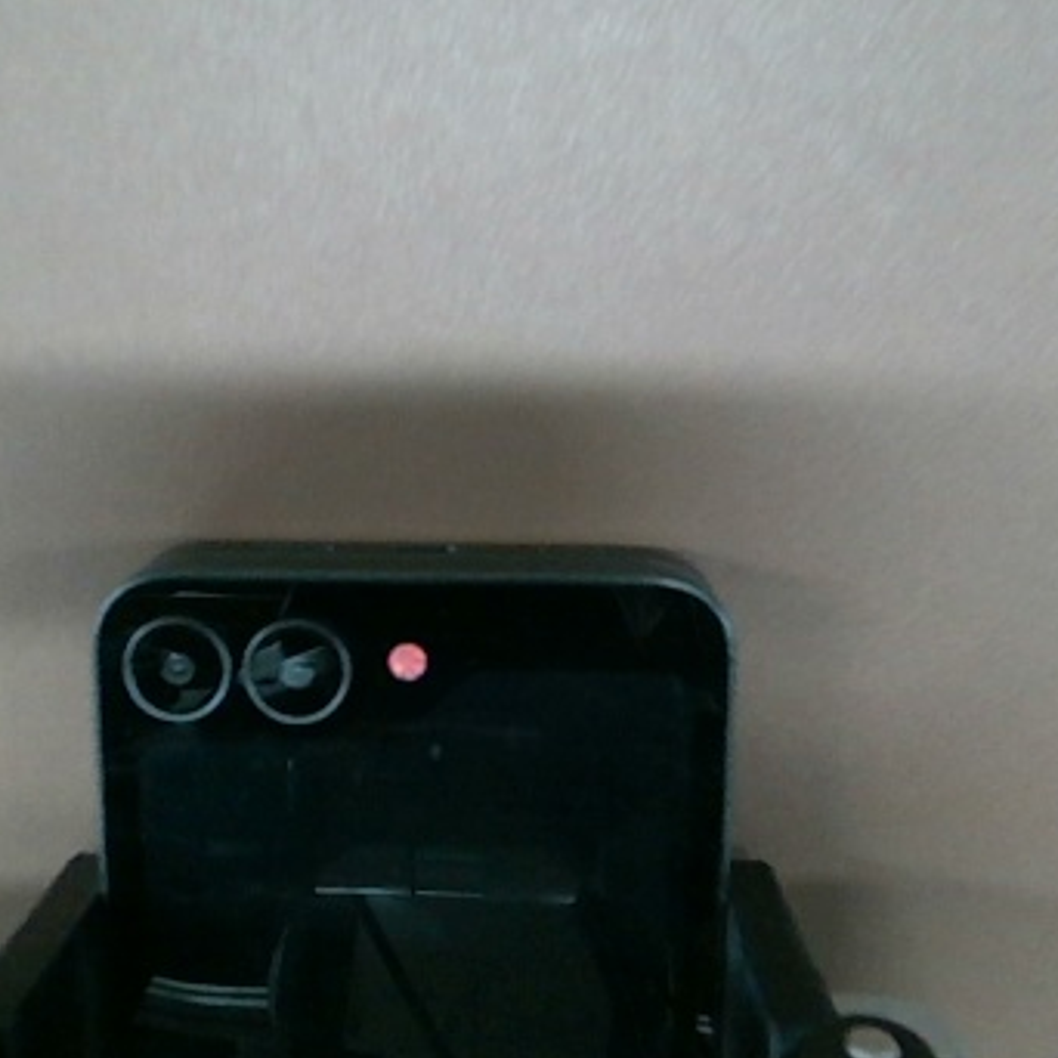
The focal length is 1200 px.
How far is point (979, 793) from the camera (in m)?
0.149
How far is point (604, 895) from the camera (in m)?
0.128
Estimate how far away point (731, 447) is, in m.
0.143
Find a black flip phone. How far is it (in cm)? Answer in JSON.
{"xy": [412, 781], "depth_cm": 12.7}
